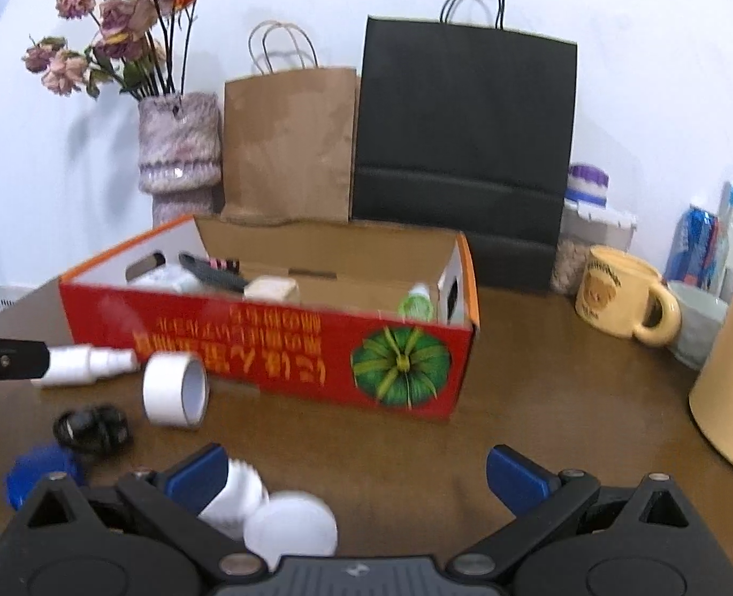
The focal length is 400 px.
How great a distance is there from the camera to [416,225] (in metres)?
0.478

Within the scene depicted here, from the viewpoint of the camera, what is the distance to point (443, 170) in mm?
449

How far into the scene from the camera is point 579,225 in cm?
44.0

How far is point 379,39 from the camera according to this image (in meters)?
0.407

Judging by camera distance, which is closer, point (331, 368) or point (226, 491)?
point (226, 491)

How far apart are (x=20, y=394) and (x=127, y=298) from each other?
0.454 ft

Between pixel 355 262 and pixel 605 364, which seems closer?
pixel 605 364

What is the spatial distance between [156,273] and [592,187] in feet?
1.627

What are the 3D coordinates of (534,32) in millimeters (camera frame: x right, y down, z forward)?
(240, -396, 445)

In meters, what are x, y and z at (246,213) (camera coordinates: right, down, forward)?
(-0.177, -0.130, 0.569)

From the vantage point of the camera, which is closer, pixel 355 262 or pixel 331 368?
pixel 331 368

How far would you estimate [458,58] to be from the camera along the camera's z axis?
0.398 metres

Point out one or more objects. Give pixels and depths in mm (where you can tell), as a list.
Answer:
- bulb (273, 519)
- red box (273, 353): 246 mm

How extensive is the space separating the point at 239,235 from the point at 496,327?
0.316 metres

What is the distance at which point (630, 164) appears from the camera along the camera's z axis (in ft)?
1.597

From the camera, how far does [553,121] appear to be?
39.4cm

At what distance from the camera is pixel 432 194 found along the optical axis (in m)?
0.461

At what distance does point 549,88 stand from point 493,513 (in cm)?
43.8
